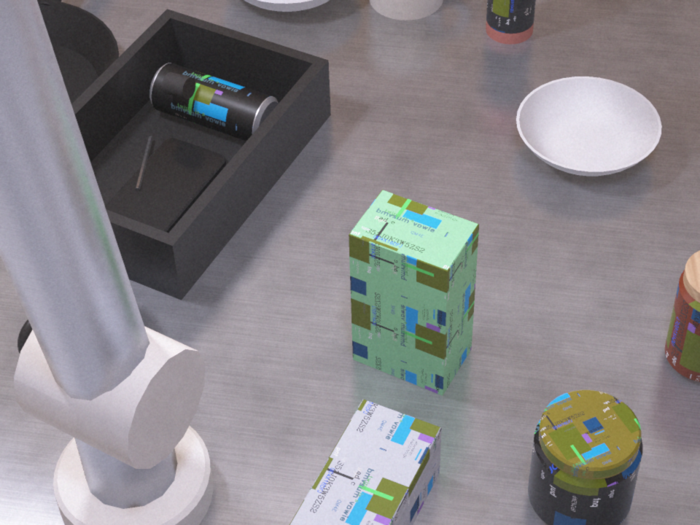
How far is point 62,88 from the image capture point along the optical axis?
2.762ft

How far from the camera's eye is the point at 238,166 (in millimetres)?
1369

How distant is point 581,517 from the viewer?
1138mm

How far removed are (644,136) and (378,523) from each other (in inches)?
22.52

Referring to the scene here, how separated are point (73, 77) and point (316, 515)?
2.237ft

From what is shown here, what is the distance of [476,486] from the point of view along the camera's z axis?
1.200 meters

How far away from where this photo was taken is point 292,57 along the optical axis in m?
1.483

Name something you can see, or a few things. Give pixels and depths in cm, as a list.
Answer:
- cap (179,85): 146.2 cm
- phone (168,184): 144.7 cm

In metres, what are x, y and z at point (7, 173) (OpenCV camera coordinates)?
(-0.204, -0.053, 0.845)

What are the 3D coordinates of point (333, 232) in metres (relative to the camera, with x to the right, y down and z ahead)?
(-0.016, -0.030, 1.411)

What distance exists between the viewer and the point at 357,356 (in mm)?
1290

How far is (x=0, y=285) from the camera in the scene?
4.500 feet

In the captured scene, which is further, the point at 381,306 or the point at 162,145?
the point at 162,145

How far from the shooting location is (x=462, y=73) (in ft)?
5.169

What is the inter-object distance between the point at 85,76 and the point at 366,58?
1.030 feet

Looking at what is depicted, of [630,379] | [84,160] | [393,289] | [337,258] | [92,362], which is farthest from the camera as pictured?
[337,258]

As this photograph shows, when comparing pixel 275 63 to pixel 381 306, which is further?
pixel 275 63

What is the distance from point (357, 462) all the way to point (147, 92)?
57.7 centimetres
